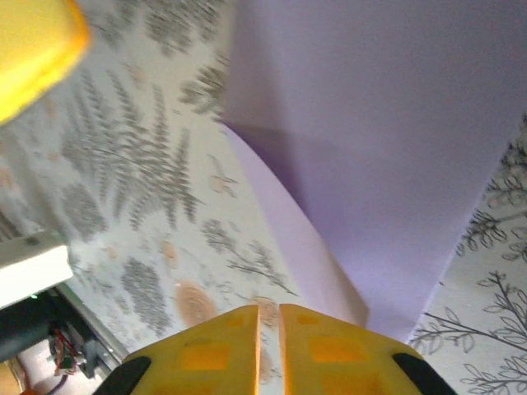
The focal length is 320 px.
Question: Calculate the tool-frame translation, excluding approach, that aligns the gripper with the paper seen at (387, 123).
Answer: Right 0.036 meters and up 0.051 meters

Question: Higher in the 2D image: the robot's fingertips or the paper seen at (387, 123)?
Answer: The paper seen at (387, 123)

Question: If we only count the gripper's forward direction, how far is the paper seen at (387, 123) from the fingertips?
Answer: Approximately 0.028 meters

